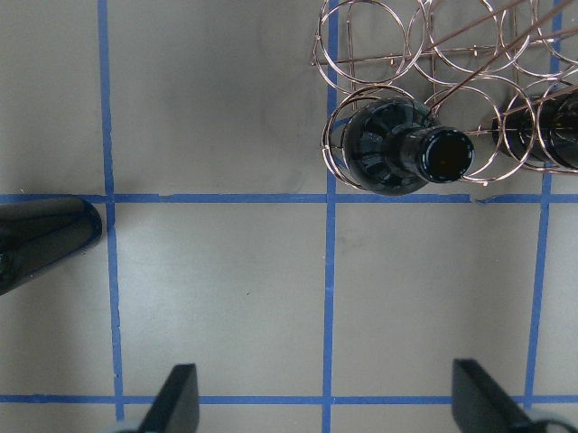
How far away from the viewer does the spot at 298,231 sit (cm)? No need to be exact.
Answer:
47 centimeters
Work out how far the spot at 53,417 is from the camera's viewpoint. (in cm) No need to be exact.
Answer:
50 centimeters
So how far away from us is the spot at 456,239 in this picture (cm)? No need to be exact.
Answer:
47 centimeters
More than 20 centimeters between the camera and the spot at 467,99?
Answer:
yes
